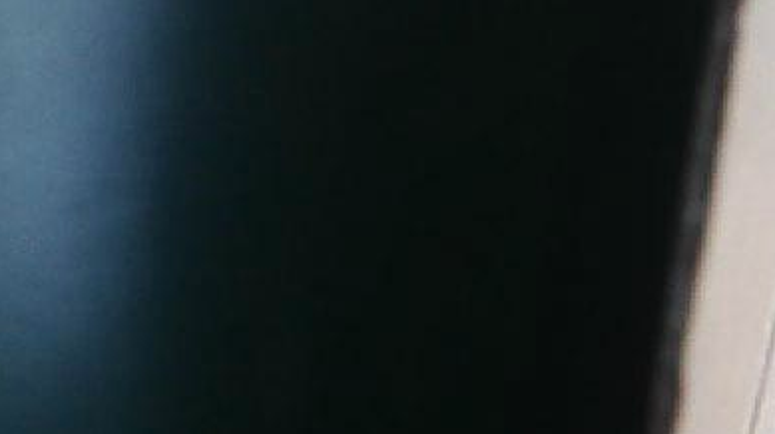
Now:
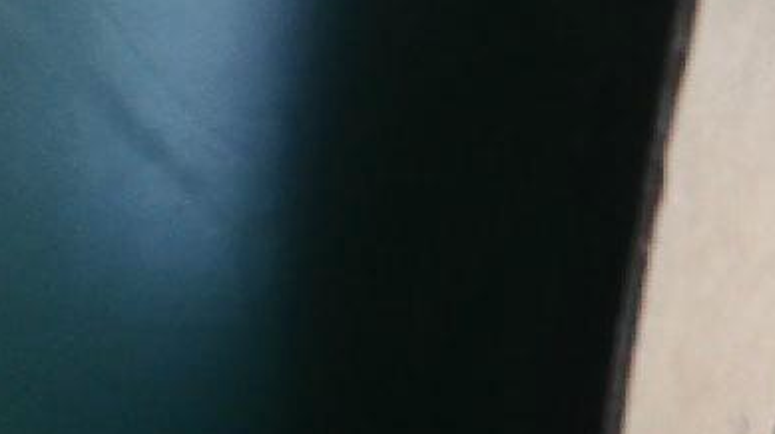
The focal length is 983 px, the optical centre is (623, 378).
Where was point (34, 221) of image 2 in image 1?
out of view
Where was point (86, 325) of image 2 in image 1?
out of view
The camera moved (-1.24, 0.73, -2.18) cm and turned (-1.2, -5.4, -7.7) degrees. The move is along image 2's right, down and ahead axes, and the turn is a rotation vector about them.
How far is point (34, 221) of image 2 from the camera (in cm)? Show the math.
Same point in image 1: out of view, so can't triangulate
Estimated depth ≈ 10.5 cm
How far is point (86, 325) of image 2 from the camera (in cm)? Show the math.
Same point in image 1: out of view, so can't triangulate
Estimated depth ≈ 11.0 cm
